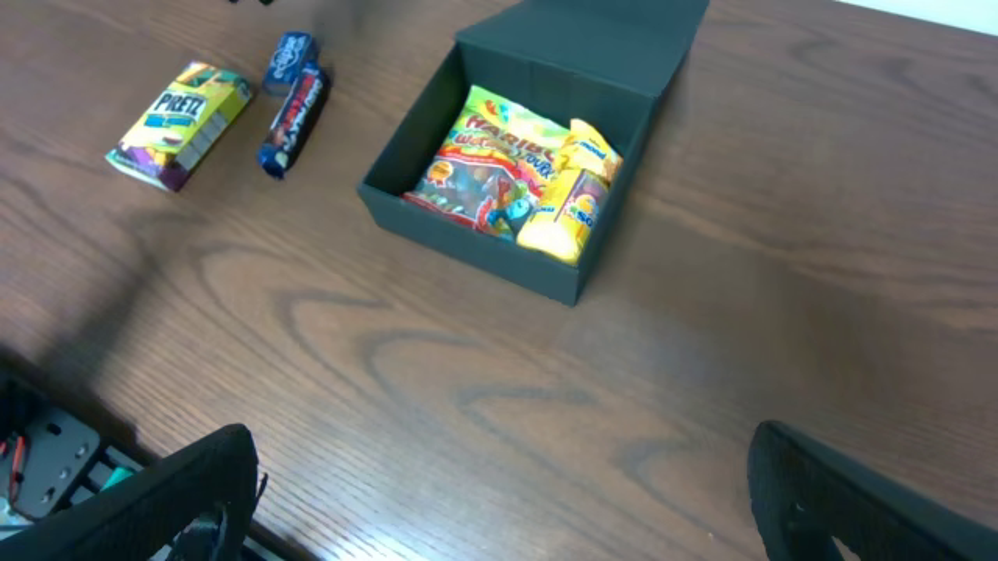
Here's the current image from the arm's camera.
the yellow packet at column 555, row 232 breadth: 0.046m
